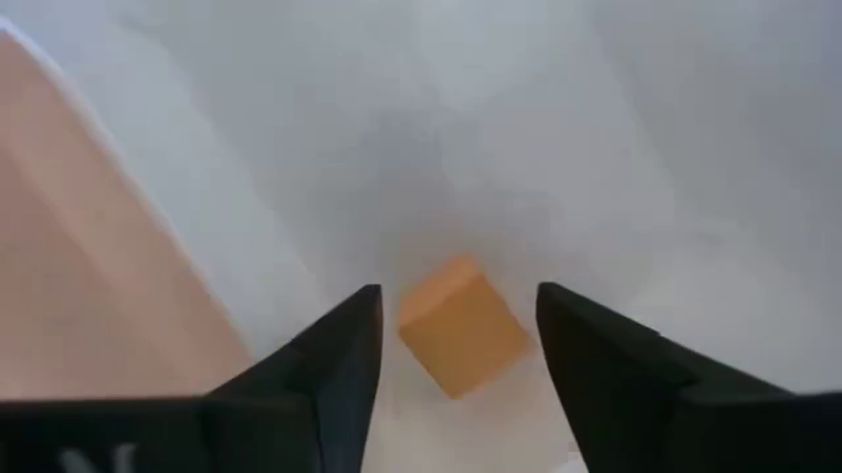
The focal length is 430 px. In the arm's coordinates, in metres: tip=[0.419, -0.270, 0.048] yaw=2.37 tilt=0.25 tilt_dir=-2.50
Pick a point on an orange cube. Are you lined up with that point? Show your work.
Orange cube: at (459, 343)
Where the gripper would land: (453, 291)
Offset right in the image ≈ 0.002 m
Offset up in the image ≈ -0.016 m
Image right, in the arm's axes = (cos(yaw), sin(yaw)) = (cos(2.37), sin(2.37)) = (-0.717, 0.697)
Image up, in the arm's axes = (-sin(yaw), cos(yaw)) = (-0.697, -0.717)
Move = offset right × image right + offset up × image up = 0.002 × (-0.717, 0.697) + (-0.016) × (-0.697, -0.717) = (0.010, 0.013) m
New position = tip + move = (0.419, -0.270) + (0.010, 0.013) = (0.429, -0.257) m
Length of the move = √(0.010² + 0.013²) = 0.016 m
Lined up (within 0.02 m)? 0.016 < 0.02, so yes
